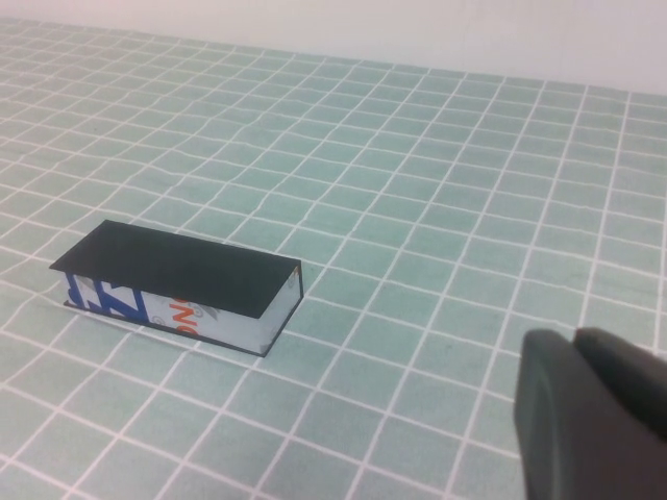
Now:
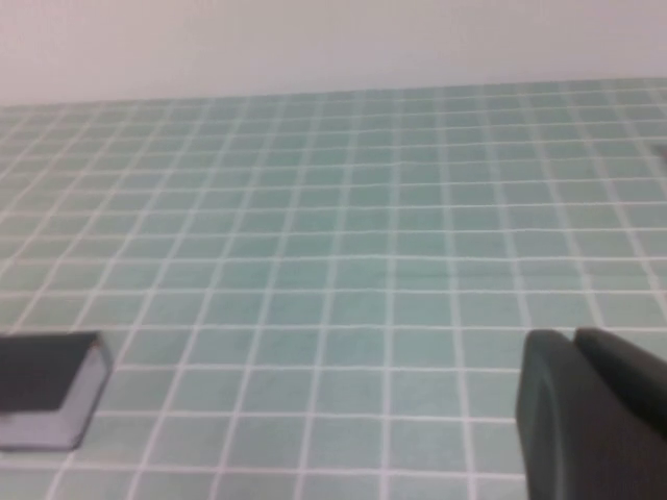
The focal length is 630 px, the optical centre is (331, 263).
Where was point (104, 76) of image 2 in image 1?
[336, 32]
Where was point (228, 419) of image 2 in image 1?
[401, 370]
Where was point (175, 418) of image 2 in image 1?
[352, 356]
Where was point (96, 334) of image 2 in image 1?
[299, 263]
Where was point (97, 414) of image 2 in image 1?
[284, 331]
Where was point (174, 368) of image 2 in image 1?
[357, 311]
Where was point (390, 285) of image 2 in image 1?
[587, 288]
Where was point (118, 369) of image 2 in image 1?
[307, 298]
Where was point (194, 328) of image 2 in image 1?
[381, 281]
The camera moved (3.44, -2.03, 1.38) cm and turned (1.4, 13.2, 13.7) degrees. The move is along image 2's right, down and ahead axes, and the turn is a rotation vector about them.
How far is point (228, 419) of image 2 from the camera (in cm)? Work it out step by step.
Match in image 1: (401, 370)
Lens distortion: small
Without the rotation = (401, 370) rotated by (-1.4, -13.2, -13.7) degrees = (282, 383)
Shift in x = 282 - 228 = 54 px
Pixels from centre = 282 - 331 = -49 px
Depth = (focal length * move right - pixels from centre * move ahead) / shift = (630 * 3.44 - (-49) * 1.38) / 54 = (2167.2 - (-67.62)) / 54 = 2234.82 / 54 = 41.4 cm
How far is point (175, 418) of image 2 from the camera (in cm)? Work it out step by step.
Match in image 1: (352, 356)
Lens distortion: small
Without the rotation = (352, 356) rotated by (-1.4, -13.2, -13.7) degrees = (230, 383)
Shift in x = 230 - 175 = 55 px
Pixels from centre = 230 - 331 = -101 px
Depth = (focal length * move right - pixels from centre * move ahead) / shift = (630 * 3.44 - (-101) * 1.38) / 55 = (2167.2 - (-139.38)) / 55 = 2306.58 / 55 = 41.9 cm
